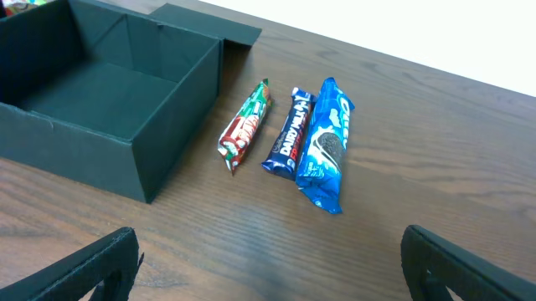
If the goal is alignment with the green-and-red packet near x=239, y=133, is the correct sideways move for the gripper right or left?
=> Left.
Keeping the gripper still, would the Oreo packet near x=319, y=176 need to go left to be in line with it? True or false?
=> True.
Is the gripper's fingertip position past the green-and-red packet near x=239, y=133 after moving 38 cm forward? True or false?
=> True.
